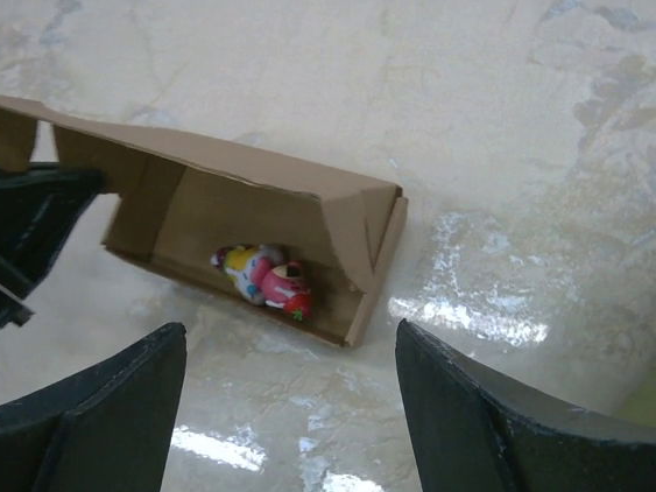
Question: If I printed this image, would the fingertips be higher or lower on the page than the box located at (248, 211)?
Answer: Lower.

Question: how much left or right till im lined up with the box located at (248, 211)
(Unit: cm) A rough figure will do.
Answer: 3cm left.

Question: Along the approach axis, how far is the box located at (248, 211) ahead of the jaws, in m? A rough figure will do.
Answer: Roughly 0.17m.

